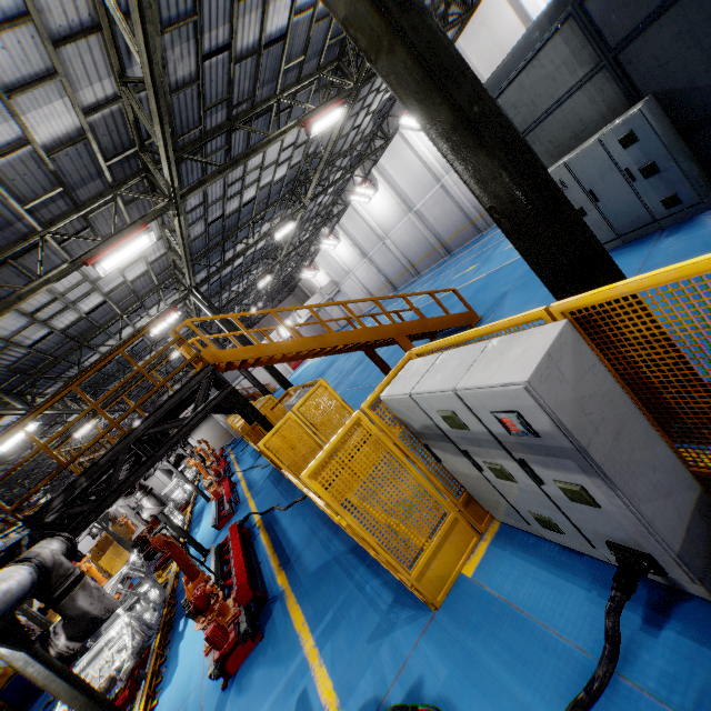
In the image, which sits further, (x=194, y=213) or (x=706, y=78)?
(x=194, y=213)

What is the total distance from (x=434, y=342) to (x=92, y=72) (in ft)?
25.6

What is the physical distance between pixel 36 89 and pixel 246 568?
936 cm

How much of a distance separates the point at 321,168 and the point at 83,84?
1103cm

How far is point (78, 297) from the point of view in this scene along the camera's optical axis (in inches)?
467

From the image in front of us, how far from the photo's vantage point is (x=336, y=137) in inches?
565

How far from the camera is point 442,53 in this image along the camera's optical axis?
289cm

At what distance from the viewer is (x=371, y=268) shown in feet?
106

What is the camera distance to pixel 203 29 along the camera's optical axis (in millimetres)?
7336

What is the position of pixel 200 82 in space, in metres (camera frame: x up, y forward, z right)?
(6.37, 8.30, -3.62)

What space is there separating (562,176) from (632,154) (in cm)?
122

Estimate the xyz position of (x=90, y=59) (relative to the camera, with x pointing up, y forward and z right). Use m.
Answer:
(5.11, 6.14, -4.58)

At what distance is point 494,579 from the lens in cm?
384

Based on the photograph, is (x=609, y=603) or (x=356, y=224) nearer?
(x=609, y=603)

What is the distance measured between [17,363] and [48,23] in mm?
11171

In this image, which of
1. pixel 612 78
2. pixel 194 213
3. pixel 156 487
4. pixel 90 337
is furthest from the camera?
pixel 156 487

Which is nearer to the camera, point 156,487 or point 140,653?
point 140,653

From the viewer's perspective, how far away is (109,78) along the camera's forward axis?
21.9 ft

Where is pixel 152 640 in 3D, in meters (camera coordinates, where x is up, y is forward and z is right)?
(-6.82, 8.51, -4.85)

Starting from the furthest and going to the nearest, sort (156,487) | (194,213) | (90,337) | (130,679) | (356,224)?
(156,487) > (356,224) > (90,337) > (194,213) > (130,679)

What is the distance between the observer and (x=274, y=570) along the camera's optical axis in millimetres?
7684

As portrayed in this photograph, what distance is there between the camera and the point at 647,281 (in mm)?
2004

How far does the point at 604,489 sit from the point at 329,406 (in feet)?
20.2
